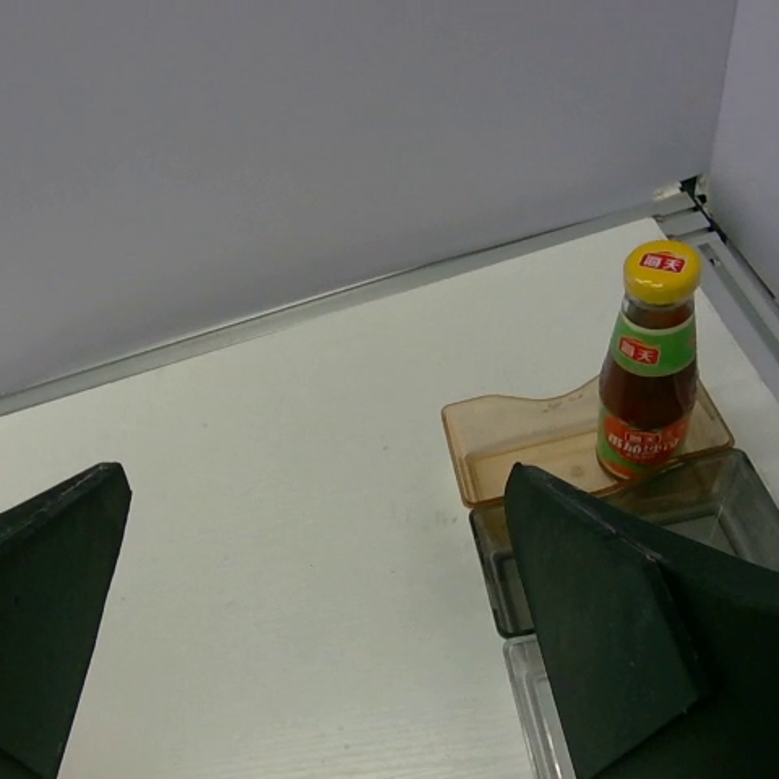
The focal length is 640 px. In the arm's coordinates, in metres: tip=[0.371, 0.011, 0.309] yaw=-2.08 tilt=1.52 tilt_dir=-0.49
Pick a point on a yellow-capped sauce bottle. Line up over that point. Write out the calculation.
Yellow-capped sauce bottle: at (648, 377)
Where the gripper would land: (486, 723)
Offset right in the image ~ 0.122 m
Offset up in the image ~ 0.136 m
Image right, in the arm's axes = (cos(yaw), sin(yaw)) = (cos(-2.08), sin(-2.08)) = (-0.487, -0.873)
Image up, in the arm's axes = (-sin(yaw), cos(yaw)) = (0.873, -0.487)
Move = offset right * image right + offset up * image up = 0.122 * (-0.487, -0.873) + 0.136 * (0.873, -0.487) = (0.059, -0.173) m
Goal = tip + move = (0.371, 0.011) + (0.059, -0.173) = (0.430, -0.162) m
Length of the move = sqrt(0.059**2 + (-0.173)**2) = 0.183 m
Lined up before moving (within 0.02 m)? 0.183 >= 0.02, so no
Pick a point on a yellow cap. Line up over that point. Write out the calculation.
Yellow cap: at (662, 268)
Where the gripper would land: (486, 723)
Offset right in the image ~ 0.129 m
Offset up in the image ~ 0.150 m
Image right, in the arm's axes = (cos(yaw), sin(yaw)) = (cos(-2.08), sin(-2.08)) = (-0.487, -0.873)
Image up, in the arm's axes = (-sin(yaw), cos(yaw)) = (0.873, -0.487)
Move = offset right * image right + offset up * image up = 0.129 * (-0.487, -0.873) + 0.150 * (0.873, -0.487) = (0.068, -0.186) m
Goal = tip + move = (0.371, 0.011) + (0.068, -0.186) = (0.439, -0.175) m
Length of the move = sqrt(0.068**2 + (-0.186)**2) = 0.198 m
Lined up before moving (within 0.02 m)? 0.198 >= 0.02, so no
